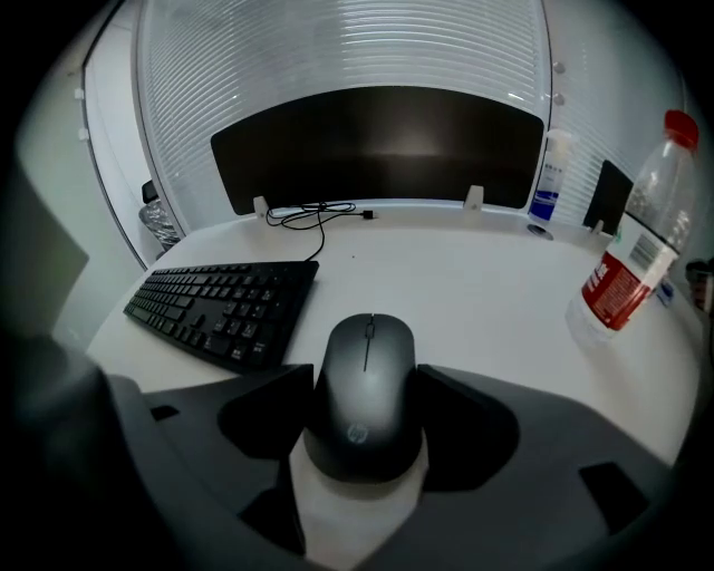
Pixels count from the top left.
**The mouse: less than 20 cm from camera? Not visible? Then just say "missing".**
yes

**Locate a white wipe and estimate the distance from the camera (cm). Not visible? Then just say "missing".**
missing

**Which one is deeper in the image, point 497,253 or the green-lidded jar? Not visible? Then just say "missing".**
missing

